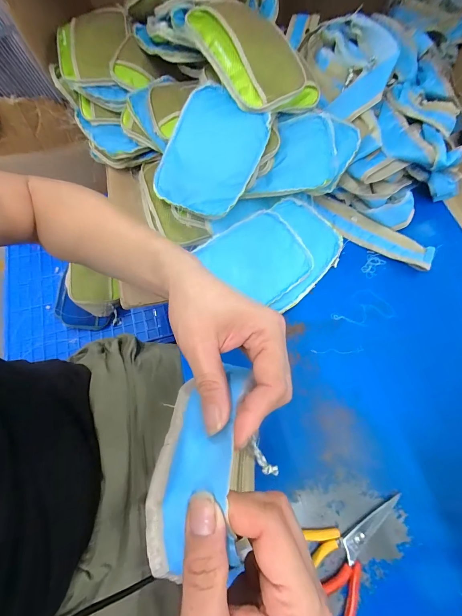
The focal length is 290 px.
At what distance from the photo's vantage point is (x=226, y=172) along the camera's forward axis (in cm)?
45.9

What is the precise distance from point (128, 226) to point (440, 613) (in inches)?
21.38

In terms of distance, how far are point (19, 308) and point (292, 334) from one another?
2.499 feet

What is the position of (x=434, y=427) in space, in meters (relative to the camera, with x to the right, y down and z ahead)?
(0.287, 0.168, 0.410)

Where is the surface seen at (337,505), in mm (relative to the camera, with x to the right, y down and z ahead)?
(134, 248, 365)

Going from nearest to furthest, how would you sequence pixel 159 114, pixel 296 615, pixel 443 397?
pixel 296 615 < pixel 443 397 < pixel 159 114

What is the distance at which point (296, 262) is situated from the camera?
0.47m

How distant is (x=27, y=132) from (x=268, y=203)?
72.9 cm

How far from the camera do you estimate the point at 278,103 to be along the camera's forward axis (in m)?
0.45

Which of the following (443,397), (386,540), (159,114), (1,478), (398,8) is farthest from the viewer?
(398,8)

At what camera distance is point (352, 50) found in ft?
1.77

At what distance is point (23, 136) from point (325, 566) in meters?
1.11

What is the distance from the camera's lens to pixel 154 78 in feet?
1.78

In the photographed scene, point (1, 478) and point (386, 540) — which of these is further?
point (386, 540)

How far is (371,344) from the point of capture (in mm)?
450

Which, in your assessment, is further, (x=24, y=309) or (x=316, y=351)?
(x=24, y=309)

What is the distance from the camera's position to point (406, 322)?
467mm

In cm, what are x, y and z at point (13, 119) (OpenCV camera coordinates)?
(-56.6, -49.1, 72.7)

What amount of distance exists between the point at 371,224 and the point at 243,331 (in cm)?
44.5

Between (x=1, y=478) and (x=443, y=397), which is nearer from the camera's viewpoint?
(x=1, y=478)

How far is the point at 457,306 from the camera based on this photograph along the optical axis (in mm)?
473

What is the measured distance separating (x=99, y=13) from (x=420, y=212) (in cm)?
79.5

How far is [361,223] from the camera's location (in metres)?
0.53
